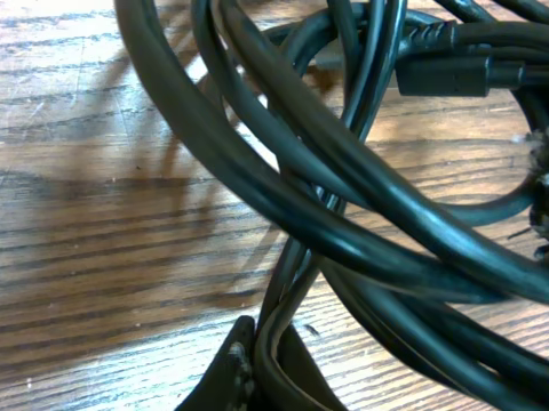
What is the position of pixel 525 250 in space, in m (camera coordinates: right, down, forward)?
(0.107, 0.019, 0.159)

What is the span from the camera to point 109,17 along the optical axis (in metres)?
0.098

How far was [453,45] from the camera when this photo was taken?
87 mm

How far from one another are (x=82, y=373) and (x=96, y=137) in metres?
0.065

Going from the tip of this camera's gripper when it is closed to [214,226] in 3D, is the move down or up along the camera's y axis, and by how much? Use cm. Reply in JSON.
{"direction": "up", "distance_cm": 2.8}

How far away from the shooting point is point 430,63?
93 millimetres

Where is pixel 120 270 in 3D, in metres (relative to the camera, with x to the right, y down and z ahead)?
(-0.043, 0.018, 0.104)

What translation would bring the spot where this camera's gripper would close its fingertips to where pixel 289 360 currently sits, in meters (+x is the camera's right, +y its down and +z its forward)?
(0.005, -0.004, -0.025)

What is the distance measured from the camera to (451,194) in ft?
0.469

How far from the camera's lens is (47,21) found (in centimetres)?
9.4

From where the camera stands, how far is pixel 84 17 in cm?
9.6

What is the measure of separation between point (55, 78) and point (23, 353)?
73 millimetres

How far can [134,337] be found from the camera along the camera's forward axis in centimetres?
10.6

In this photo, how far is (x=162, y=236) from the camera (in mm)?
107

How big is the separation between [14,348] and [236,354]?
0.066m

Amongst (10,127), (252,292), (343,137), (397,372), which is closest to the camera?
(343,137)

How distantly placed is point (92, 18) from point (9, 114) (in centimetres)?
3.3

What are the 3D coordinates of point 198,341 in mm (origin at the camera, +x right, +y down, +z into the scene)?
(-23, 42, 112)

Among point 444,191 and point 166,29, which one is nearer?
point 166,29

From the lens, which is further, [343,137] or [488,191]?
[488,191]

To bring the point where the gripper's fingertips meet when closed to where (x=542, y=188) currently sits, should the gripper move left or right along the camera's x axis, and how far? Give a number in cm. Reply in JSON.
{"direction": "right", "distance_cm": 5.1}

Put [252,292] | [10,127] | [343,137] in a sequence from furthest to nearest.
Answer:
[252,292] → [10,127] → [343,137]

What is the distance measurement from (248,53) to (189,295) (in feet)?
0.244

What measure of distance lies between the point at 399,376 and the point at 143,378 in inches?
3.63

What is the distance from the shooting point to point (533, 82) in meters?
0.081

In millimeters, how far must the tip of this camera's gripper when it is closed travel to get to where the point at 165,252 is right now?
38

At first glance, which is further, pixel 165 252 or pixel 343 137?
pixel 165 252
